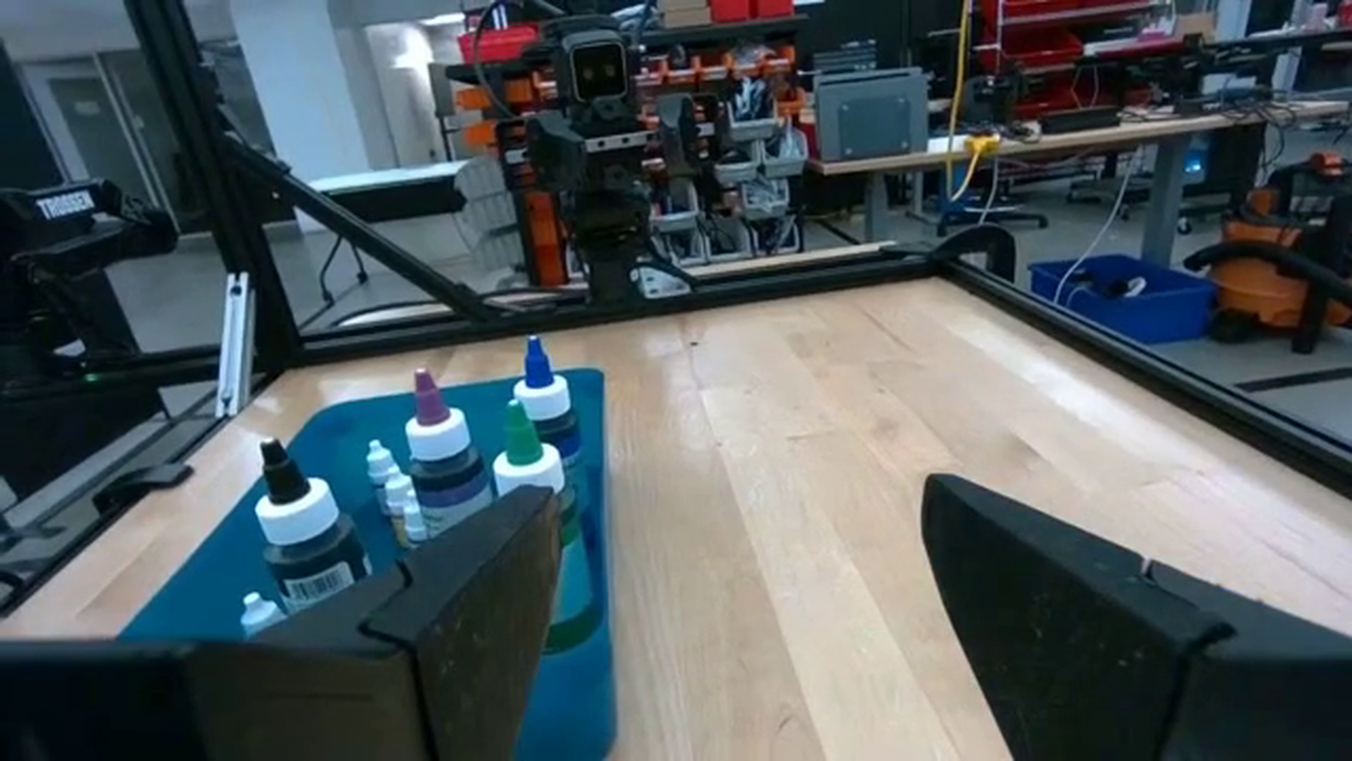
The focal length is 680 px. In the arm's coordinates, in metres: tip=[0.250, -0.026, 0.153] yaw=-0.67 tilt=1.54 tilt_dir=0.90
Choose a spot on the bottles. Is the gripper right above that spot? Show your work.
Bottles: at (438, 455)
Spot straight below the gripper: below the image
Error right in the image ≈ -0.135 m
Error up in the image ≈ 0.184 m
Image right, in the arm's axes = (cos(yaw), sin(yaw)) = (cos(-0.67), sin(-0.67)) = (0.784, -0.621)
Image up, in the arm's axes = (-sin(yaw), cos(yaw)) = (0.621, 0.784)
Move = error right × image right + error up × image up = -0.135 × (0.784, -0.621) + 0.184 × (0.621, 0.784) = (0.008, 0.228) m
Goal = tip + move = (0.250, -0.026) + (0.008, 0.228) = (0.258, 0.202) m
Length of the move = √(0.008² + 0.228²) = 0.228 m
Lined up (within 0.02 m)? 0.228 ≥ 0.02, so no
